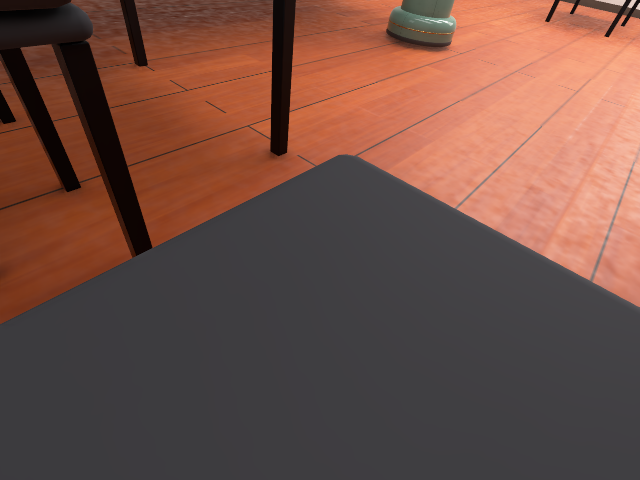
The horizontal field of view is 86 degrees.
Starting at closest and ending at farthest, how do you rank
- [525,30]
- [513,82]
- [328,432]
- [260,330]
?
1. [328,432]
2. [260,330]
3. [513,82]
4. [525,30]

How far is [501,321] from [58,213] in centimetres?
100.9

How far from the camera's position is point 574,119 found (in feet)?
5.726

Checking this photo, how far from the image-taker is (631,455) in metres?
0.118

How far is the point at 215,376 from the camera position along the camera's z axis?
0.396ft

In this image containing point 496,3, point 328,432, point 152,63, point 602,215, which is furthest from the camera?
point 496,3

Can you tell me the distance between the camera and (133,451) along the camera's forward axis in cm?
10.2

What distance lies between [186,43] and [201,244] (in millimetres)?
2144

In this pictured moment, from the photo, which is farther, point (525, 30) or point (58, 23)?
point (525, 30)

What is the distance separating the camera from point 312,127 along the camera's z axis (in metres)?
1.341

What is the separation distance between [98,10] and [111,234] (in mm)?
2135

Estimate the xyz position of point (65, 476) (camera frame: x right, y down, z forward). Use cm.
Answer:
(-7.1, 6.6, 9.6)

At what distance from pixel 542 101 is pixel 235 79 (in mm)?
1641

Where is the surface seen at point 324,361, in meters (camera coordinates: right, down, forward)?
(0.002, 0.046, 0.129)

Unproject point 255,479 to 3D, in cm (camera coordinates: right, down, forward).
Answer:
(-1.9, 7.0, 10.1)

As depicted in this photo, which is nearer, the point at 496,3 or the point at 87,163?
the point at 87,163

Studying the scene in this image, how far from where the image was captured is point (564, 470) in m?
0.112

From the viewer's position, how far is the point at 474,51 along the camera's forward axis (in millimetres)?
2520

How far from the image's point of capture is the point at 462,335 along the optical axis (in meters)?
0.145

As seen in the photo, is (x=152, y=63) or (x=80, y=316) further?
(x=152, y=63)

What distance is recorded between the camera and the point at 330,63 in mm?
1932

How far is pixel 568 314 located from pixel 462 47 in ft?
9.755

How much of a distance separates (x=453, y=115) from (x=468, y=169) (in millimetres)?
482
